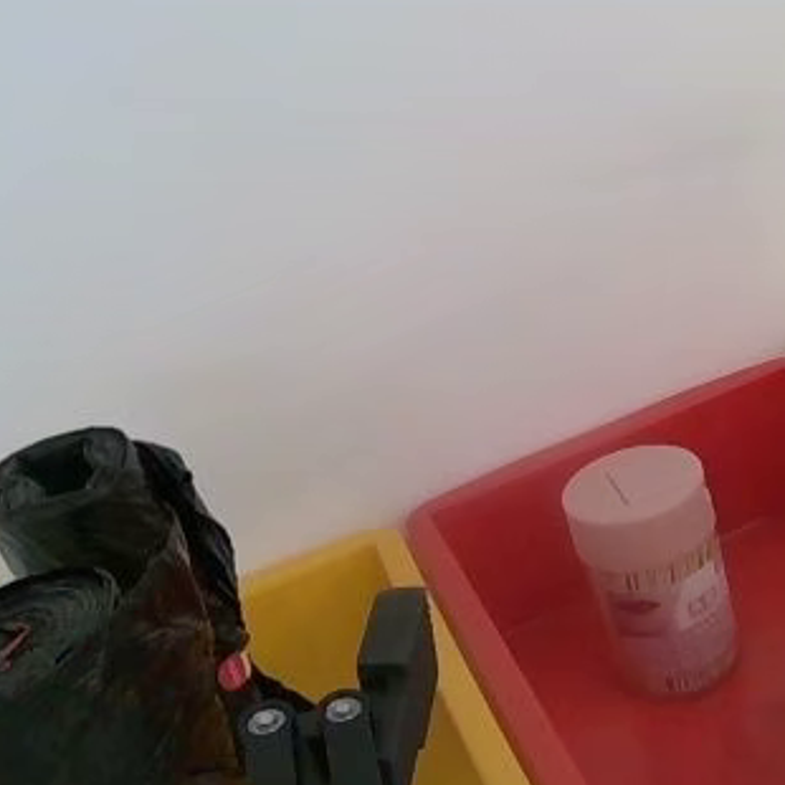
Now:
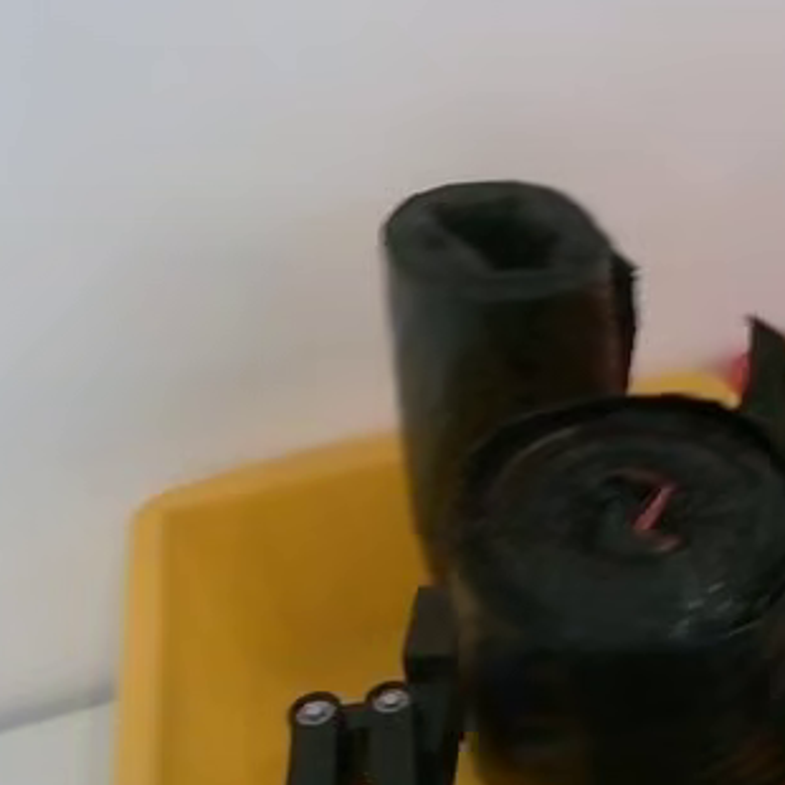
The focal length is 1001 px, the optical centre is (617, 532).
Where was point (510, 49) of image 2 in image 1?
[126, 326]
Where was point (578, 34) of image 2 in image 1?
[181, 303]
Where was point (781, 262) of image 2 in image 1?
[420, 430]
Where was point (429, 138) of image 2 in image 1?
[76, 402]
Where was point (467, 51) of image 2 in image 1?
[90, 335]
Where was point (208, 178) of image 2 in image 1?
out of view
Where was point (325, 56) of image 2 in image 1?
out of view
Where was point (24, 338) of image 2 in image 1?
out of view
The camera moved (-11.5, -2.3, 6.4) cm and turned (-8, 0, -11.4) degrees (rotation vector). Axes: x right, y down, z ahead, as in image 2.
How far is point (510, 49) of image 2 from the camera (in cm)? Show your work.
Same point in image 1: (126, 326)
Lens distortion: small
With the camera's turn undone = (126, 326) rotated by (8, 0, 11.4) degrees = (170, 76)
Shift in x = 170 − 510 = -340 px
Pixels from centre = 170 − 617 = -447 px
Depth = (focal length × move right − pixels from centre × move ahead) ÷ shift = (1001 × (-11.5) − (-447) × 6.4) ÷ (-340) = (-11511.5 − (-2860.8)) ÷ (-340) = -8650.7 ÷ (-340) = 25.4 cm
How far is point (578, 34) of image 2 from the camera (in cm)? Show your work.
Same point in image 1: (181, 303)
Lens distortion: small
With the camera's turn undone = (181, 303) rotated by (8, 0, 11.4) degrees = (230, 63)
Shift in x = 230 − 578 = -348 px
Pixels from centre = 230 − 617 = -387 px
Depth = (focal length × move right − pixels from centre × move ahead) ÷ shift = (1001 × (-11.5) − (-387) × 6.4) ÷ (-348) = (-11511.5 − (-2476.8)) ÷ (-348) = -9034.7 ÷ (-348) = 26.0 cm
